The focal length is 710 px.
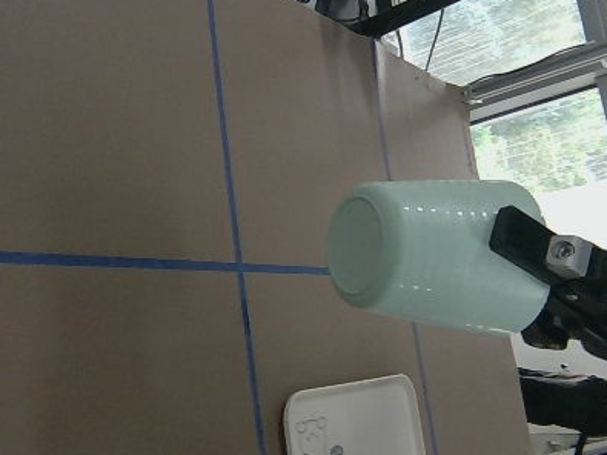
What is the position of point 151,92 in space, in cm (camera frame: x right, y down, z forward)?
(-16.2, -14.4, 75.2)

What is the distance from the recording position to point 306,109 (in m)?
1.00

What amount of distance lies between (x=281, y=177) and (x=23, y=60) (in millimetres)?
377

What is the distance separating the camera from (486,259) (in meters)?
0.36

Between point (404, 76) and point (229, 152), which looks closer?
point (229, 152)

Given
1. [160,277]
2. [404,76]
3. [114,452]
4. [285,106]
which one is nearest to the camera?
[114,452]

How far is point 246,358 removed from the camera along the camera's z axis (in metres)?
0.79

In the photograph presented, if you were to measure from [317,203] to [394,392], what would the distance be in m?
0.29

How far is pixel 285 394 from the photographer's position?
83.4 centimetres

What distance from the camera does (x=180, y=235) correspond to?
74.4 cm

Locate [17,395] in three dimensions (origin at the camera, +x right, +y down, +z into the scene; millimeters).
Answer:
(-227, 134, 558)

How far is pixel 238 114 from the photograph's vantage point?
34.22 inches

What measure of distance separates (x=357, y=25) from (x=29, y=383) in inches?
38.20

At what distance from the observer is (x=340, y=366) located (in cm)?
93.7

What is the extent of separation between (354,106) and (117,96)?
1.603ft

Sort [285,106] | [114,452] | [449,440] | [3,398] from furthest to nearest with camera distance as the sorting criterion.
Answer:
1. [449,440]
2. [285,106]
3. [114,452]
4. [3,398]

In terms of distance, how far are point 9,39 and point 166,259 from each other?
25.5 cm

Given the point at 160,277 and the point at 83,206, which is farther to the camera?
the point at 160,277

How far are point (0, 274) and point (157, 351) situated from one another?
179 millimetres

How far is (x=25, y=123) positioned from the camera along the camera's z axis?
2.012 ft

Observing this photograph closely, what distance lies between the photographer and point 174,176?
0.76 metres

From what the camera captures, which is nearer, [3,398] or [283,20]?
[3,398]

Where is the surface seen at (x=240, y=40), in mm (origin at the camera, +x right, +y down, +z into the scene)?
(-80, -238, 904)
